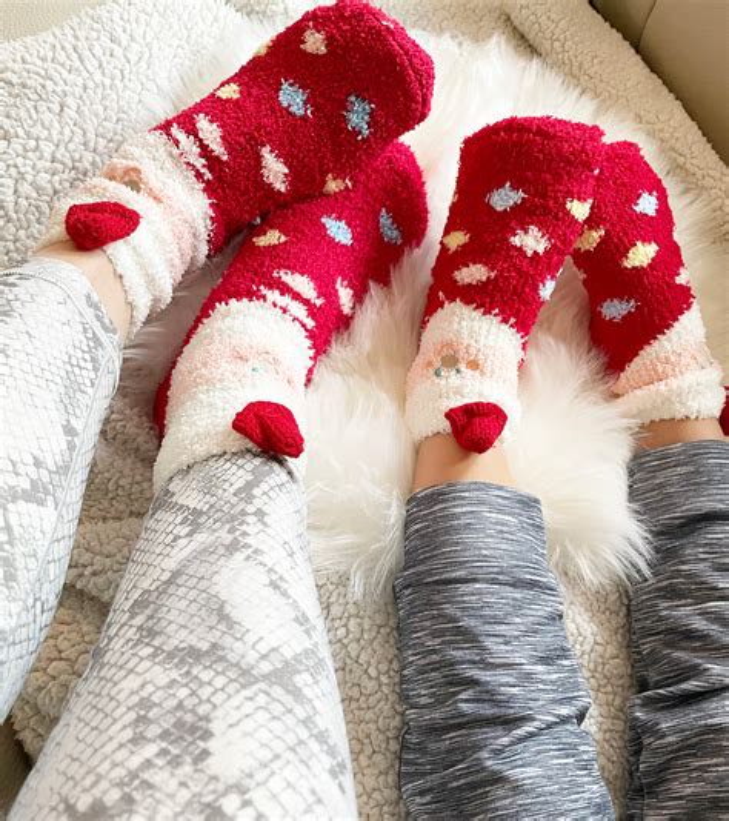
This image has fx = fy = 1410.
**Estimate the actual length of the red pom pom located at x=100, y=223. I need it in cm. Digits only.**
4.2

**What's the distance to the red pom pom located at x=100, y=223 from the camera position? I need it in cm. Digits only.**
80.7

